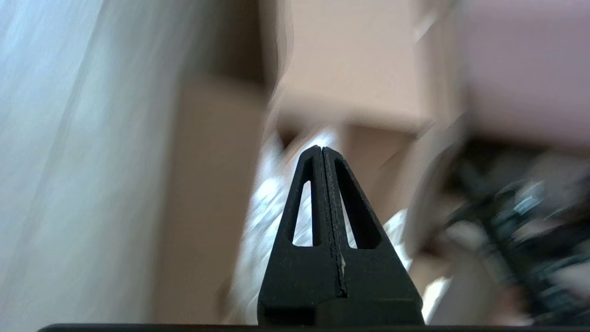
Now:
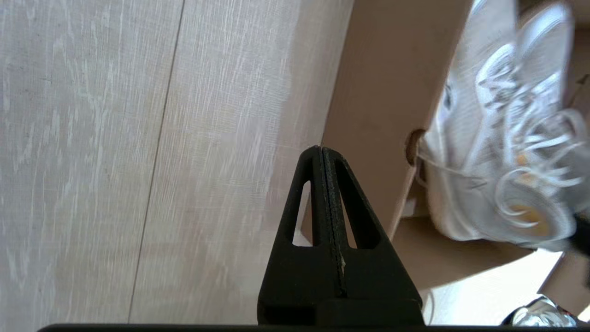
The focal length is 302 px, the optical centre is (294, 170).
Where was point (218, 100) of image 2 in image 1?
[91, 254]
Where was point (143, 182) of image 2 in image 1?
out of view
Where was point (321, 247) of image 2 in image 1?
on the gripper
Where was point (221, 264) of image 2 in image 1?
out of view
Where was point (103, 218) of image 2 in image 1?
out of view
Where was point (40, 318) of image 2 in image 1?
out of view
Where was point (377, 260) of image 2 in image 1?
on the gripper
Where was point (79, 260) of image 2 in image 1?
out of view
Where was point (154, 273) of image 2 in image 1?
out of view
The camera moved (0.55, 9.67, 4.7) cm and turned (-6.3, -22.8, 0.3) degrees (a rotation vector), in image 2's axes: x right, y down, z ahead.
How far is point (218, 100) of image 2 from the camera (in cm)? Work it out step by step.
In image 1: (91, 254)
Lens distortion: small
With the camera's turn undone = (91, 254) rotated by (6.3, 22.8, -0.3) degrees = (237, 209)
Parallax in y = 209 - 100 = 109 px
Pixels from centre = 209 - 170 = 39 px
Depth = (focal length * move down - pixels from centre * move ahead) / parallax = (302 * 9.67 - 39 * 4.7) / 109 = (2920.34 - 183.3) / 109 = 2737.04 / 109 = 25.1 cm
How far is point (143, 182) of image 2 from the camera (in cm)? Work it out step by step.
In image 1: out of view, so can't triangulate
Estimated depth ~ 24.1 cm
